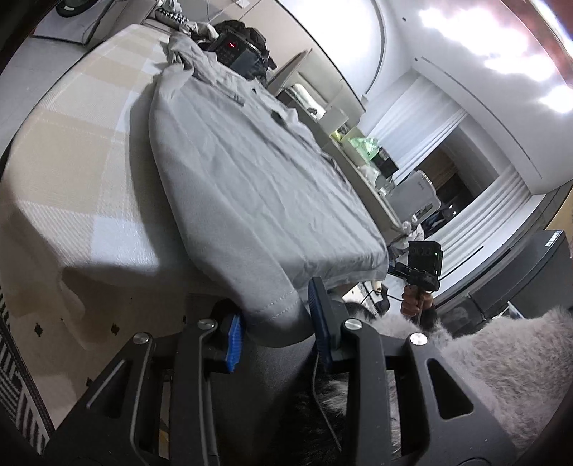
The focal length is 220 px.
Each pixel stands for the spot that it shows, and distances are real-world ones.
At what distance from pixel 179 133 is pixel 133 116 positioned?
0.064 meters

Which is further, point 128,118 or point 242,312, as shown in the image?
point 128,118

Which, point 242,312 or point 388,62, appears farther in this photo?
point 388,62

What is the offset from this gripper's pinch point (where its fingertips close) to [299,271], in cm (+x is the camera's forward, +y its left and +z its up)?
(7.6, -1.7, -0.9)

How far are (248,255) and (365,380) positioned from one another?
0.255 ft

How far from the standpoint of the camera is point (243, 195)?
195 millimetres

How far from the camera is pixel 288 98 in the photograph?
2.706 m

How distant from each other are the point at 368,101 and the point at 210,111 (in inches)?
191.68

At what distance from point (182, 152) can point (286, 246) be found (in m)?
0.119

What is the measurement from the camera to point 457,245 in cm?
284.7

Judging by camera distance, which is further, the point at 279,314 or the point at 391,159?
the point at 391,159

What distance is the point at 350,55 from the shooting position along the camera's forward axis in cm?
270.6

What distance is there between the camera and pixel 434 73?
2649 mm

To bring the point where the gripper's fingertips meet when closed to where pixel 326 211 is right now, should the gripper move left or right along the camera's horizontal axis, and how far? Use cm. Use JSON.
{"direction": "right", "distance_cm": 7.1}

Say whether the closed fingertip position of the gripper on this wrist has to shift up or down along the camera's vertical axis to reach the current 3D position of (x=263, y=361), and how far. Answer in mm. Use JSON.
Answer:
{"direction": "down", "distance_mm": 104}

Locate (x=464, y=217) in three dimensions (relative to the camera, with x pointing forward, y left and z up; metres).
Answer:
(2.897, -3.219, 0.153)

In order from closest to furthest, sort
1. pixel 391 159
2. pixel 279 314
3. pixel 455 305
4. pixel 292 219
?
1. pixel 279 314
2. pixel 292 219
3. pixel 391 159
4. pixel 455 305

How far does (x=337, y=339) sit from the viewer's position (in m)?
0.075

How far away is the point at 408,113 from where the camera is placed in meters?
3.487

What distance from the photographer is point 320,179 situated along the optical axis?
430 mm

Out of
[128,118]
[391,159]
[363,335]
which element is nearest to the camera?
[363,335]

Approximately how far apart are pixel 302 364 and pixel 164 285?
0.572ft

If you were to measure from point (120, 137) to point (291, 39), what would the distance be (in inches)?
127.41

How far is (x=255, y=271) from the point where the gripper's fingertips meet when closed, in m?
0.032

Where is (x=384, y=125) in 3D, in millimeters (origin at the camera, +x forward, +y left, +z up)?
(3824, -2105, 2058)

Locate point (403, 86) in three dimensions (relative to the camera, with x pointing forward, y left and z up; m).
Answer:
(3.462, -2.579, 2.980)

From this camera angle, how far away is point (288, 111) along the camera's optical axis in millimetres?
713
